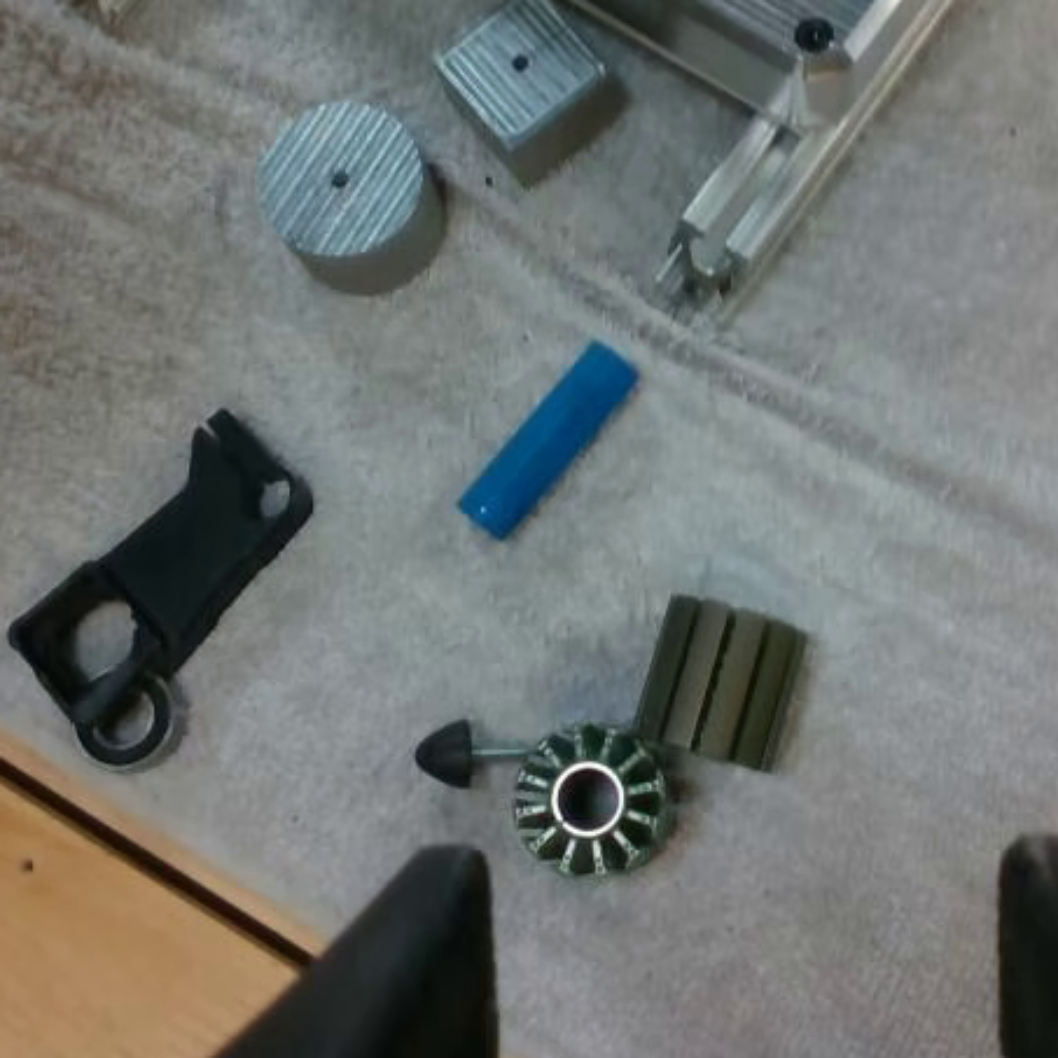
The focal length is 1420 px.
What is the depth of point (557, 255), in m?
0.44
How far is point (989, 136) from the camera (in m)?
0.44
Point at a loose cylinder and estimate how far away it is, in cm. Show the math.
Location: (550, 440)
Endpoints: (477, 527), (619, 356)
Apparent span = √((619 - 477)² + (527 - 356)²) = 222 px
True span ≈ 6.6 cm
Depth = focal length · true span / apparent span = 1420 · 6.6 / 222 = 42.2 cm
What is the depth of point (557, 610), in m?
0.42
